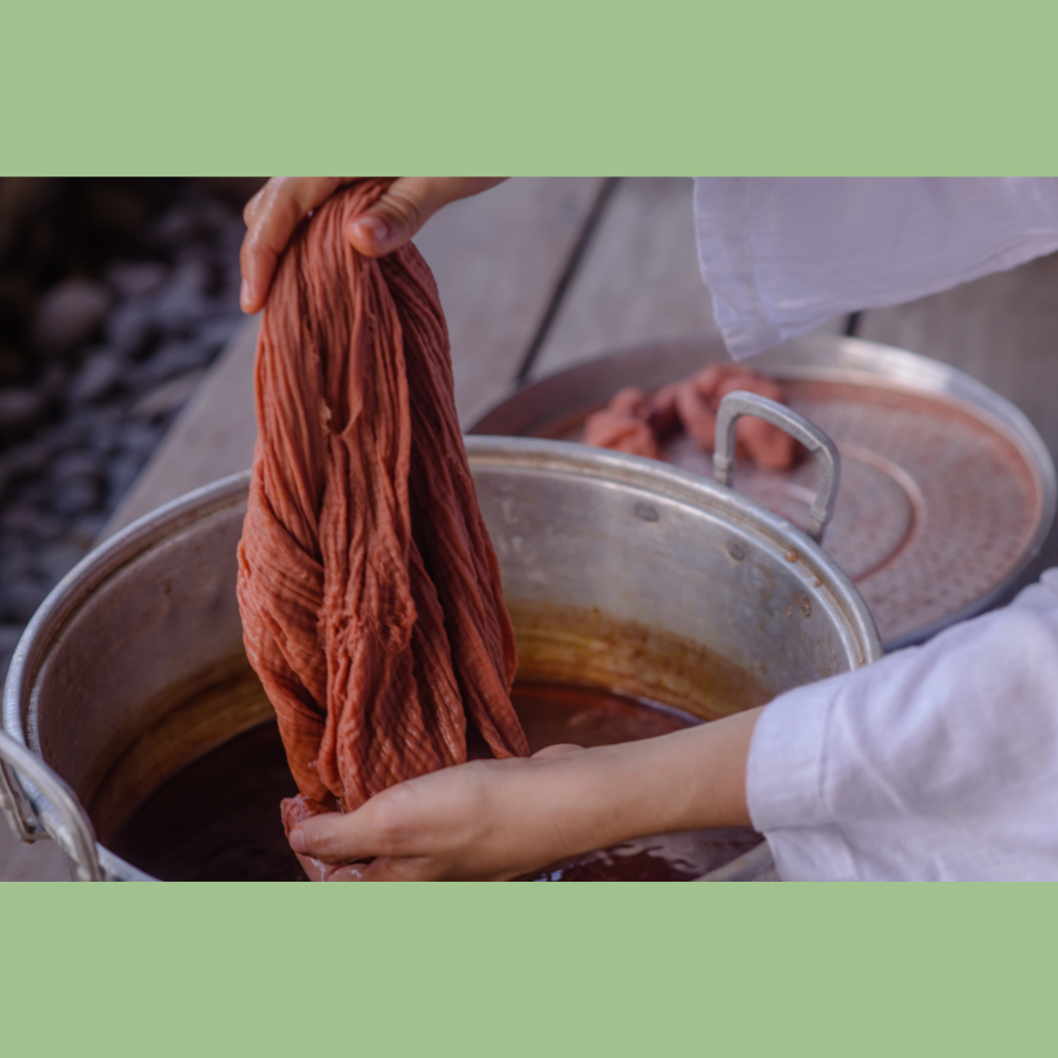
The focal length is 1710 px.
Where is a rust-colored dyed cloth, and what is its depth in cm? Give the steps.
Location: (365, 529)
Endpoints: (339, 196), (392, 783)
Span in the image = √((392 - 339)² + (783 - 196)²) = 589 px
Physical span ≈ 31.0 cm
Distance from the camera = focal length · physical span / span in the image = 1710 · 31.0 / 589 = 90.0 cm
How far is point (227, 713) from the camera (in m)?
1.14
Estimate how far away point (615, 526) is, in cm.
110.5
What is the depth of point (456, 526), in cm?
92.5
